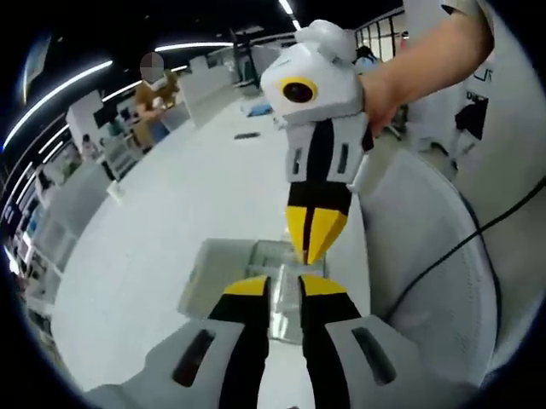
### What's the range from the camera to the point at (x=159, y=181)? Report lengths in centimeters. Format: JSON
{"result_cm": 61.9}

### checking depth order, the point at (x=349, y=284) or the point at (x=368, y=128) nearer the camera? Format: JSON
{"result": "point at (x=368, y=128)"}

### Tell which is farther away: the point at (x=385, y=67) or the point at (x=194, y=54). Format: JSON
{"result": "point at (x=194, y=54)"}

